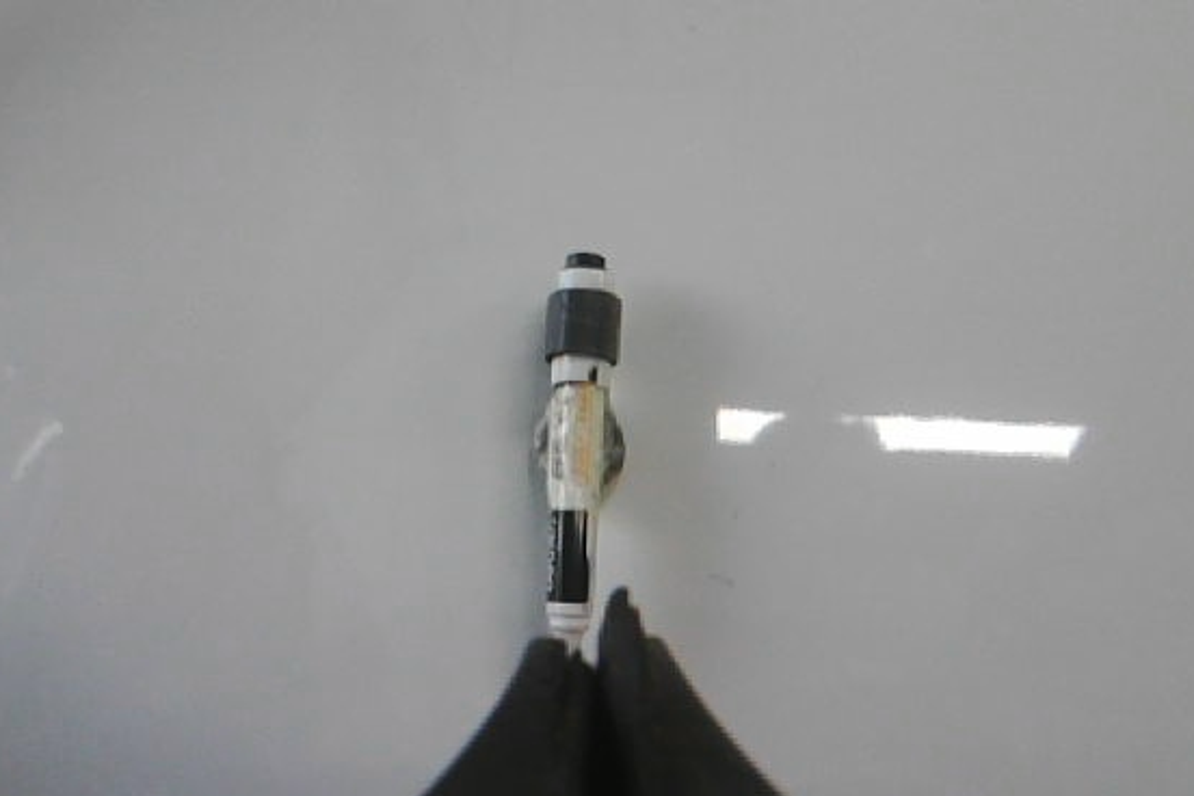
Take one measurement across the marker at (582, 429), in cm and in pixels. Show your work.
True size: about 12.3 cm
Edge pixels: (582, 254), (582, 634)
Size in pixels = 634 - 254 = 380 px
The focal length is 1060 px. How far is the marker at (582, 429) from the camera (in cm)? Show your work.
Depth = focal length * true size / size in pixels = 1060 * 12.3 / 380 = 34.3 cm
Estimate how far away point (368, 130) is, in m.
0.379
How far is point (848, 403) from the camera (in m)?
0.359
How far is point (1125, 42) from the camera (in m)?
0.360
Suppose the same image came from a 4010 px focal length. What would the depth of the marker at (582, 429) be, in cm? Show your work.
Depth = focal length * true size / size in pixels = 4010 * 12.3 / 380 = 129.8 cm
